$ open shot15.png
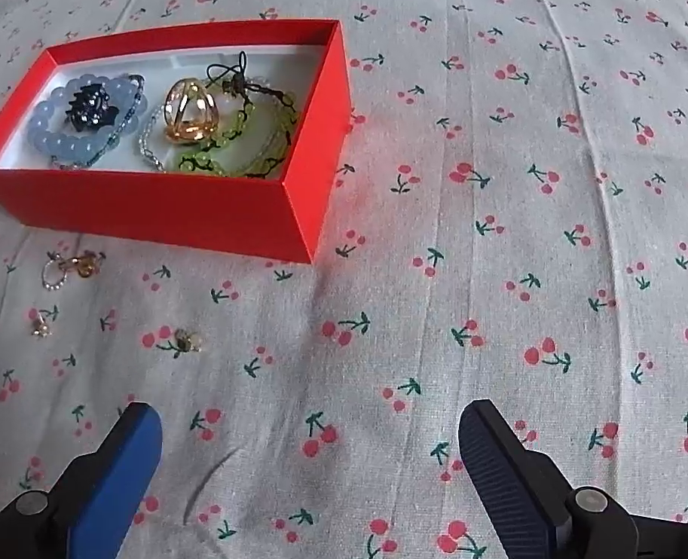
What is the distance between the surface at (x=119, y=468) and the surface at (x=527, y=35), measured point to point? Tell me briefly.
Around 278 mm.
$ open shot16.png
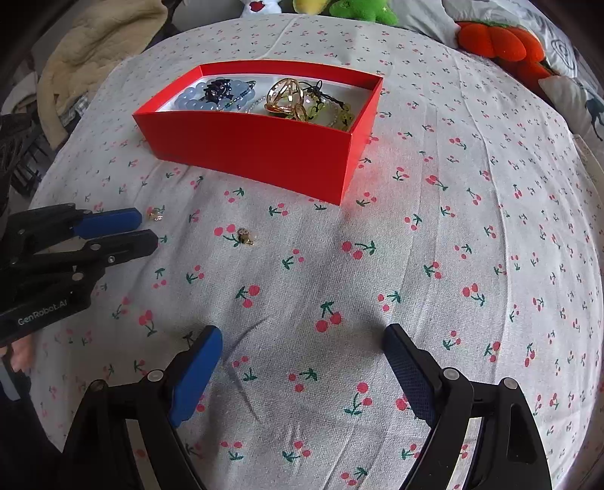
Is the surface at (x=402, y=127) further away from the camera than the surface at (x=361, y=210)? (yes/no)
Yes
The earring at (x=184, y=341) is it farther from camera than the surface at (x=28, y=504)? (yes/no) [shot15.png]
Yes
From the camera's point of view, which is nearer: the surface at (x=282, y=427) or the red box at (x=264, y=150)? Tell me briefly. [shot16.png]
It's the surface at (x=282, y=427).
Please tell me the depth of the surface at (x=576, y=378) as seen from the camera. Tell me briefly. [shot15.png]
Close to 158 mm.
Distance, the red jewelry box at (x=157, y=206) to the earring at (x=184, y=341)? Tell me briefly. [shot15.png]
approx 56 mm
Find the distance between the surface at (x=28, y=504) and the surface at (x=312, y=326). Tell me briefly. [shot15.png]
About 126 mm apart.
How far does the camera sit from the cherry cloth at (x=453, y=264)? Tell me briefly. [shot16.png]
Around 121 mm.
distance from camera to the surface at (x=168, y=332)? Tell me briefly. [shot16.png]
About 112 mm.
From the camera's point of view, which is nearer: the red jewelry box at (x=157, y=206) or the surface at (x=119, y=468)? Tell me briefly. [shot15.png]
The closer one is the surface at (x=119, y=468).
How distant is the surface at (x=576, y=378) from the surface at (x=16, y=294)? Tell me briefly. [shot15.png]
That's roughly 266 mm.
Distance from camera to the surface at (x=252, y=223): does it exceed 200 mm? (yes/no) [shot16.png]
No
